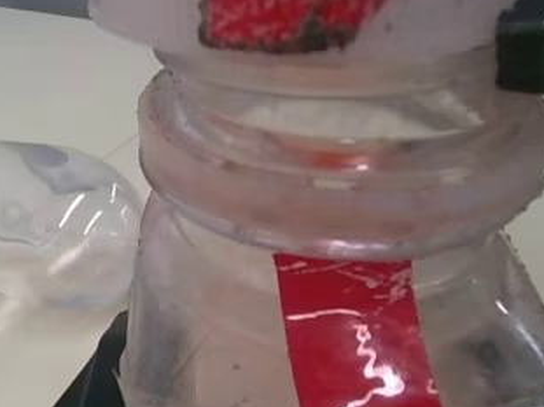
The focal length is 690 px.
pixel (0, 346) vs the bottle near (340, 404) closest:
the bottle near (340, 404)
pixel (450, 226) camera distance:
6 cm
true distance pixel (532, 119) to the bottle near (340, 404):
3 cm
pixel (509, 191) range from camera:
6 cm
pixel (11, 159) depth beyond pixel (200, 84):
24 cm
